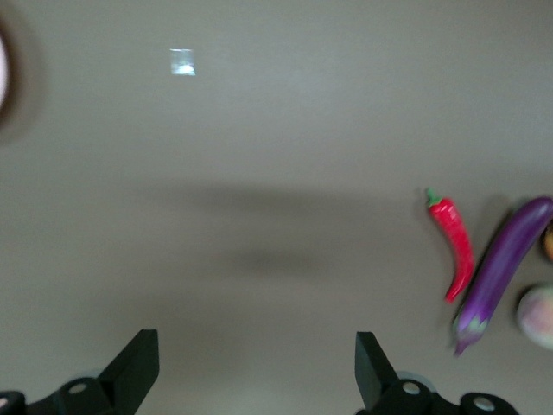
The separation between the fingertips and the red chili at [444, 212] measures 36.1 cm.
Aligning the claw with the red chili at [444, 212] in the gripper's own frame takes 22.7 cm right and 3.7 cm up.
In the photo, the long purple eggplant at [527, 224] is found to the right of the gripper.
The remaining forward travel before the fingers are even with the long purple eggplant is 26.2 cm.
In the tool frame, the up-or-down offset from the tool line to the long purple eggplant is 2.3 cm up.
